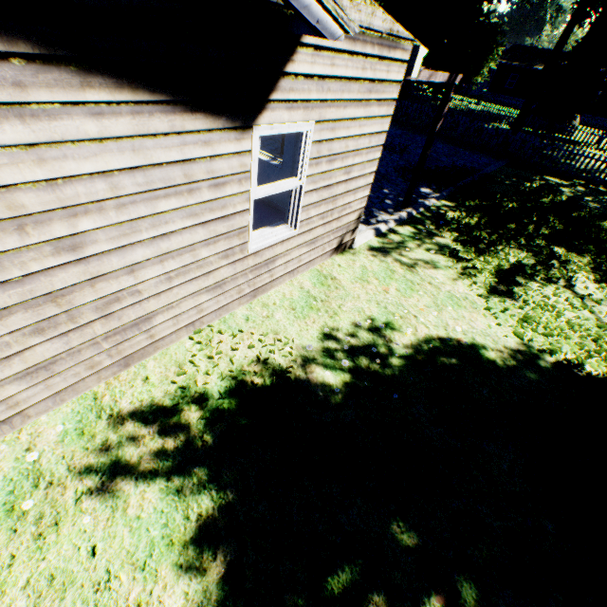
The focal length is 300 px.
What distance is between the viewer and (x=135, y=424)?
3.27 meters

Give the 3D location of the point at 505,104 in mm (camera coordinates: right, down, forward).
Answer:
(29302, -28888, 44125)

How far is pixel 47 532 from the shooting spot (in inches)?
99.4

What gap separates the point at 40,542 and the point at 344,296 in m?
4.64

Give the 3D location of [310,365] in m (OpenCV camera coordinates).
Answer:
(0.10, 0.86, 4.20)

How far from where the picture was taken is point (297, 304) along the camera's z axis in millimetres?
5094

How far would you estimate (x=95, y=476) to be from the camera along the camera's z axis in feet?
9.41

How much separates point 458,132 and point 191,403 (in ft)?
65.5

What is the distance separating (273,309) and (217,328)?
3.10 feet

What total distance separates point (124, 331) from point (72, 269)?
976mm

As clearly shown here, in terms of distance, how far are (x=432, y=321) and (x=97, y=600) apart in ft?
17.2

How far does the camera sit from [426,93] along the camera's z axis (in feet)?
91.6

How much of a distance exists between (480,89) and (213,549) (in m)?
69.9

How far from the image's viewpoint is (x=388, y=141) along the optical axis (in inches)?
597

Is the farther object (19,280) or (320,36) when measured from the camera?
(320,36)

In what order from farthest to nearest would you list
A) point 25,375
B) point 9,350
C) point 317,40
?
point 317,40 > point 25,375 > point 9,350

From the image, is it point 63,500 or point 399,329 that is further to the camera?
point 399,329

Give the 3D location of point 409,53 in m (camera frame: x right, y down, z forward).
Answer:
(1.61, -3.80, 4.61)

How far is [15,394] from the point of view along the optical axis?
2.85m

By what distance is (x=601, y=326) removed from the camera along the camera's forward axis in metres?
5.91

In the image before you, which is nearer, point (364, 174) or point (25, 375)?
point (25, 375)

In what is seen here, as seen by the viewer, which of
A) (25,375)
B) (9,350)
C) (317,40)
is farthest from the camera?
(317,40)

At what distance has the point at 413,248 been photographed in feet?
23.6
